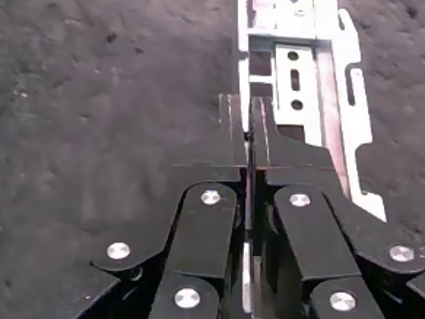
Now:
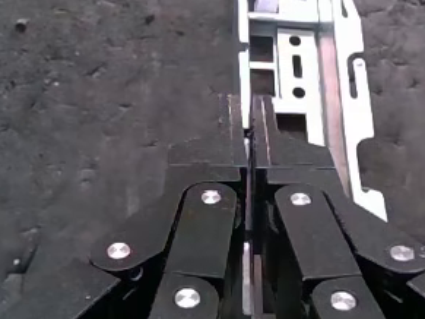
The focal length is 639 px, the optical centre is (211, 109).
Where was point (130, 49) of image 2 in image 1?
[93, 64]
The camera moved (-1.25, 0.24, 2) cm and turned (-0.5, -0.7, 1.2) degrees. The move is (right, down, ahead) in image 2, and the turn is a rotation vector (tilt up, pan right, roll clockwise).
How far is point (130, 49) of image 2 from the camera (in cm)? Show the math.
Match in image 1: (93, 64)
Lens distortion: small
Corrected for the turn = (93, 64) rotated by (0.5, 0.7, -1.2) degrees = (100, 61)
Shift in x = 100 − 130 = -30 px
Pixels from centre = 100 − 211 = -111 px
Depth = (focal length × move right − pixels from centre × move ahead) / shift = (639 × (-1.25) − (-111) × 2) / (-30) = (-798.75 − (-222)) / (-30) = -576.75 / (-30) = 19.2 cm
